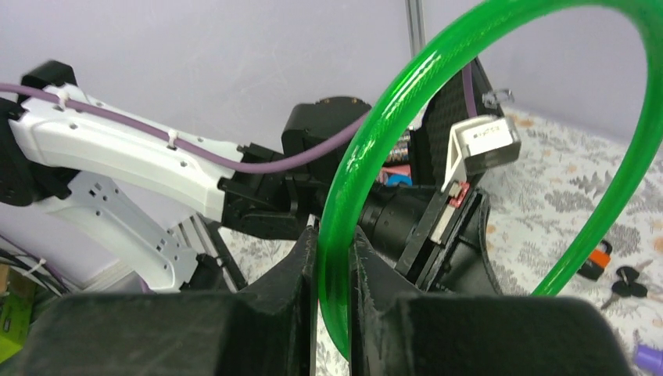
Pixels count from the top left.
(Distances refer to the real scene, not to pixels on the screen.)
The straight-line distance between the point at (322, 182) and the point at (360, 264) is 0.18 m.
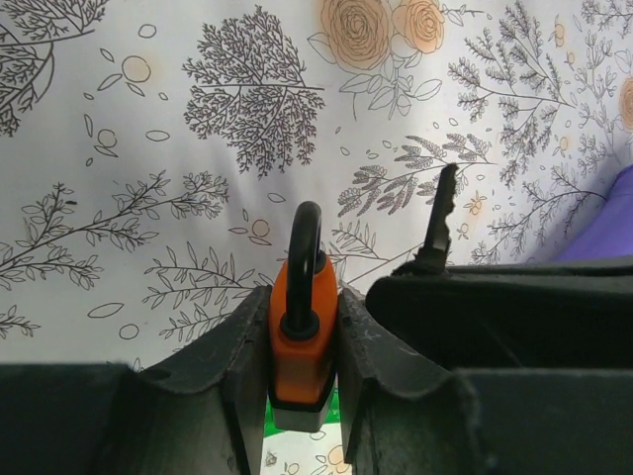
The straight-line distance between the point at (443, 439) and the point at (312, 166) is 0.15 m.
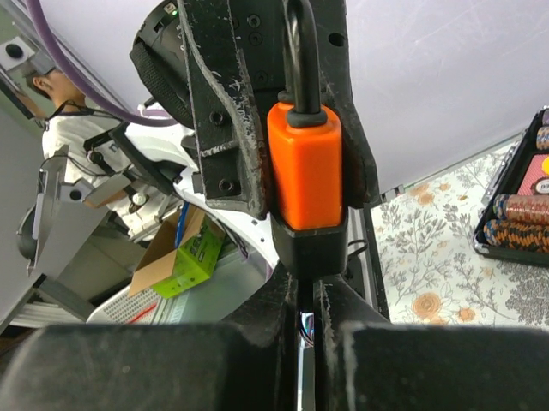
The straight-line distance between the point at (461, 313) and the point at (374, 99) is 0.41 m.
